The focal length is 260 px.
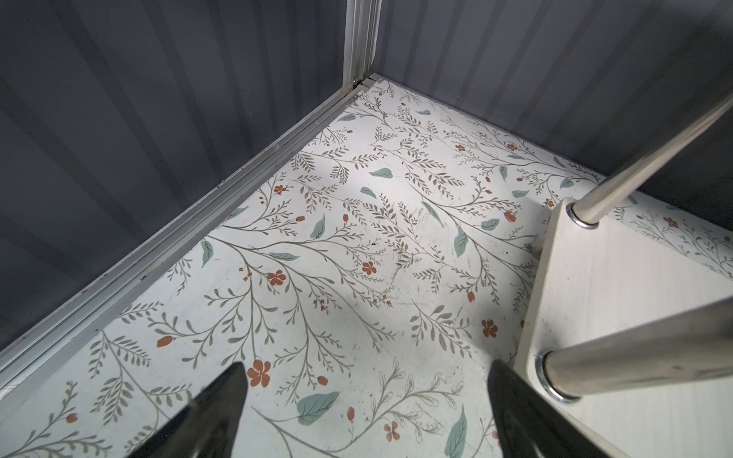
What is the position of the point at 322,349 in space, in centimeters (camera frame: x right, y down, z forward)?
(-3.7, 9.5, 21.7)

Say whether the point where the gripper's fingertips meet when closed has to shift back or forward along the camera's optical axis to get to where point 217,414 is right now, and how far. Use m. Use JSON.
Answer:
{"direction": "back", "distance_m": 0.018}

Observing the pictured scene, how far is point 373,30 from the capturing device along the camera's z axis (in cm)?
47.4

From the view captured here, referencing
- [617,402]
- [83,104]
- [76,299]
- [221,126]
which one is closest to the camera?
[617,402]

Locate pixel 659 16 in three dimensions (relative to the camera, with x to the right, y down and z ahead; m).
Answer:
(0.356, -0.242, 0.312)

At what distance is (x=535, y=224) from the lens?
13.00 inches

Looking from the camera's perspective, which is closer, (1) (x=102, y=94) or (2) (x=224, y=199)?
(1) (x=102, y=94)

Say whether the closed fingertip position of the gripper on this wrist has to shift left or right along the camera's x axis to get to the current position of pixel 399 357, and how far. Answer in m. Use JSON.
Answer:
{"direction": "right", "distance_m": 0.029}

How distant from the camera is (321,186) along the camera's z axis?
31.5 centimetres

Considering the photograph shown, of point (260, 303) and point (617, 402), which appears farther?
point (260, 303)

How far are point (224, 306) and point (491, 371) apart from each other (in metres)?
0.215

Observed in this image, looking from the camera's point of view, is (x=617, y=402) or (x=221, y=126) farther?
(x=221, y=126)

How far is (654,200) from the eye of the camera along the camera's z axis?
0.393 meters

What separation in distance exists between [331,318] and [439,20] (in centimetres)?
46.5

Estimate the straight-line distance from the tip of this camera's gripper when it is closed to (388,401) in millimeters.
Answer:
134

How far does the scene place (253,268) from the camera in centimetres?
24.7

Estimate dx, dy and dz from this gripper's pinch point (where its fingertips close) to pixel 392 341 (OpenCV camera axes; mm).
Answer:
(24, 42, 135)

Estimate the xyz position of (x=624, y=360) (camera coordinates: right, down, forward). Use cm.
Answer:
(12.1, 5.8, 12.1)

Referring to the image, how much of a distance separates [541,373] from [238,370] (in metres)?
0.179

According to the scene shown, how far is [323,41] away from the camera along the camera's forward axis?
416mm

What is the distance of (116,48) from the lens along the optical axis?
202mm

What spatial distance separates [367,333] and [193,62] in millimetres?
300

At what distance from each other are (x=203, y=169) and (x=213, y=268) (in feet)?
0.476

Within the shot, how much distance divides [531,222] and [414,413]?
261 mm

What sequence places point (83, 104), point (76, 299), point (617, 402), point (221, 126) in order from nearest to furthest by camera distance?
1. point (617, 402)
2. point (83, 104)
3. point (76, 299)
4. point (221, 126)

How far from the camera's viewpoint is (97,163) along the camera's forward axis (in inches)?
8.79

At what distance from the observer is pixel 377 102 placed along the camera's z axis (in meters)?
0.431
